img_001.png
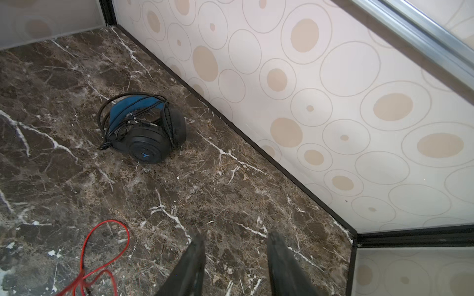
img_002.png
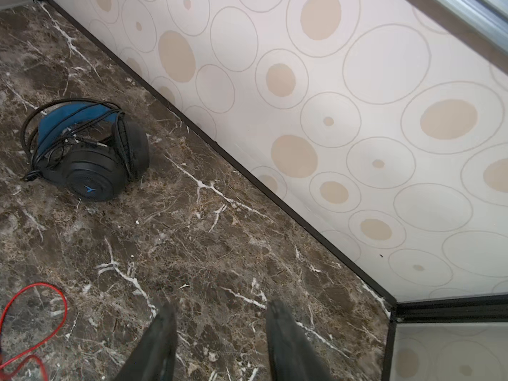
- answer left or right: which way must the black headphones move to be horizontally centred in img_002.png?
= right
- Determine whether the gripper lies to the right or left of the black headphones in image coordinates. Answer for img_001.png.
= right
